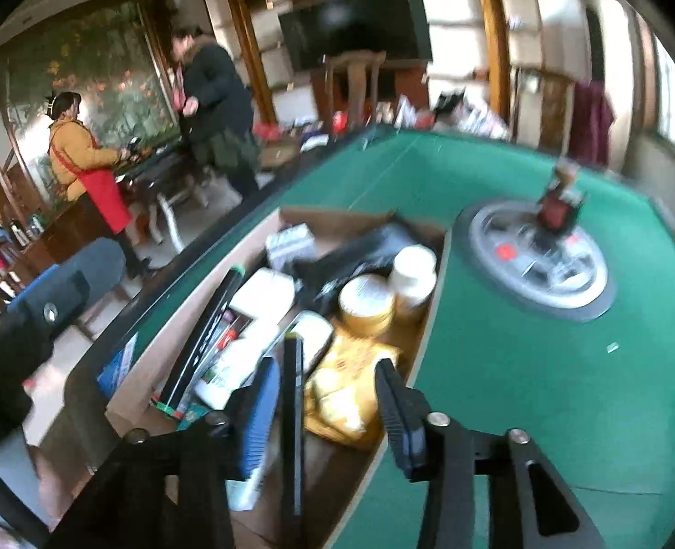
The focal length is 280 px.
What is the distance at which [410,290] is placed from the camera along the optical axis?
7.87 inches

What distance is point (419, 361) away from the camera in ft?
0.535

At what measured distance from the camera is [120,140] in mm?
1943

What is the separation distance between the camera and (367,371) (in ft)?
0.553

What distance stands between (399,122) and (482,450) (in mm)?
2030

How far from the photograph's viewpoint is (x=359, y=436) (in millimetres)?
148

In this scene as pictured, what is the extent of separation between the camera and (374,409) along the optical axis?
15.5 centimetres

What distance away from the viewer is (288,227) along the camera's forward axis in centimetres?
33.9

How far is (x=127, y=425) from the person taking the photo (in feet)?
0.538

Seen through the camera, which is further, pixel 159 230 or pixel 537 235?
pixel 159 230

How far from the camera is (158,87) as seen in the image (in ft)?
6.749

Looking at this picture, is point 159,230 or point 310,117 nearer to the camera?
point 159,230

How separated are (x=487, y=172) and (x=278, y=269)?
0.399 meters

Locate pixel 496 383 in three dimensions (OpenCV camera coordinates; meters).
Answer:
(0.121, 0.079, 0.174)

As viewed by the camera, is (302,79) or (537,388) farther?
(302,79)

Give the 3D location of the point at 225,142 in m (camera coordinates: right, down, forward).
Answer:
(-0.565, -0.691, 1.248)

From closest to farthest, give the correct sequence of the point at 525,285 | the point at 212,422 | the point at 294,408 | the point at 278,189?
1. the point at 212,422
2. the point at 294,408
3. the point at 525,285
4. the point at 278,189

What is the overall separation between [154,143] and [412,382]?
327.7cm

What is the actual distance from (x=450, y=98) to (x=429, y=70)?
1.424ft

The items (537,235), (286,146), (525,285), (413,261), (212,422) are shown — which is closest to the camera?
(212,422)

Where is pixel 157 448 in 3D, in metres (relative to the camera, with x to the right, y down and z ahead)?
(-0.051, 0.049, 0.055)

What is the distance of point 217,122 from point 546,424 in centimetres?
154.6

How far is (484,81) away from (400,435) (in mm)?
2337
